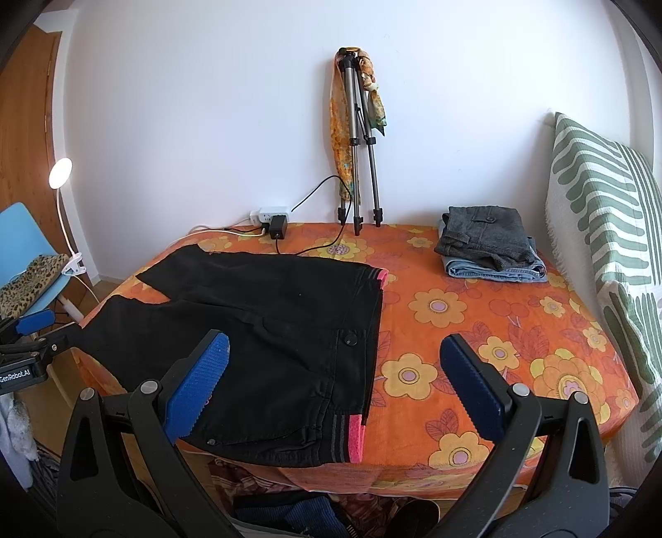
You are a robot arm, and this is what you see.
Check whether the distance from the camera to the spot at pixel 328,363 exceeds 20 cm. Return a boolean.
True

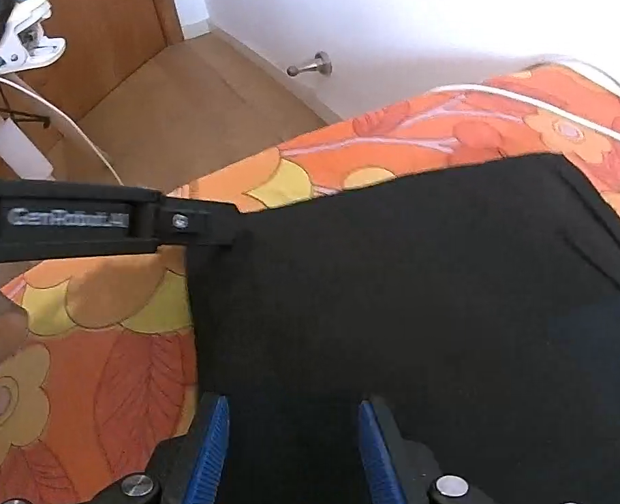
Check whether the distance from the camera to the spot at pixel 139,449 exceeds 8.7 cm. Return a boolean.
True

